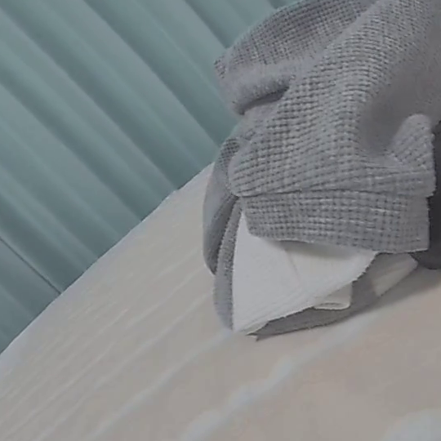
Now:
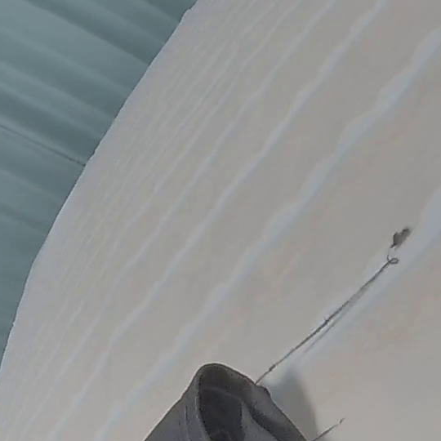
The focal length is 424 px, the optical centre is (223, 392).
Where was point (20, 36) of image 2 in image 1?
[28, 153]
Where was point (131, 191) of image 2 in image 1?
[10, 423]
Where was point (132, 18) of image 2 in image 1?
[133, 167]
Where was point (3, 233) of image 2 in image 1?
out of view
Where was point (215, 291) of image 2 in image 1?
out of view
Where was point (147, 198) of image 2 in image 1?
out of view
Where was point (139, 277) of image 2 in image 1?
out of view
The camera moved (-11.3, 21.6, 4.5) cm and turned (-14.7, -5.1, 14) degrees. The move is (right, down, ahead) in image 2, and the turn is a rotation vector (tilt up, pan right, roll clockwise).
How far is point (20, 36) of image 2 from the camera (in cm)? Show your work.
In image 1: (28, 153)
Lens distortion: too large to triangulate
Depth by eye ≈ 102.5 cm
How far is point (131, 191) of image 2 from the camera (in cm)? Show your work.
In image 1: (10, 423)
Lens distortion: too large to triangulate
Depth by eye ≈ 49.2 cm
